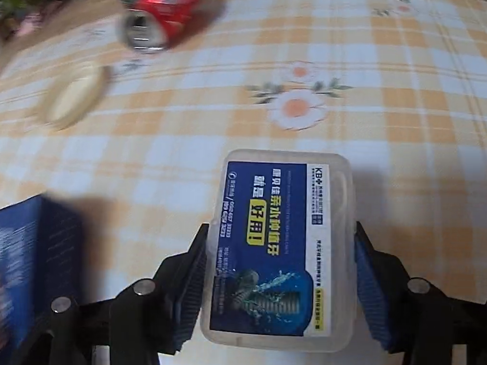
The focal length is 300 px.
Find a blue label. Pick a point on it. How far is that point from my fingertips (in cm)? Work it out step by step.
Where the fingertips would meet: pixel (283, 239), depth ≈ 12.9 cm
Blue label: pixel (281, 244), depth ≈ 10.0 cm
Forward = object depth - fingertip depth = 10.0 - 12.9 = -2.9 cm
Right of the fingertips ≈ -0.1 cm
Down from the fingertips ≈ -0.7 cm
Straight-line distance = √(forward² + right² + down²) = √((-2.9)² + (-0.1)² + (-0.7)²) = 3.0 cm
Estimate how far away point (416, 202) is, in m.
0.150
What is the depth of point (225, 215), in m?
0.105
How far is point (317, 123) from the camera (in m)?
0.190
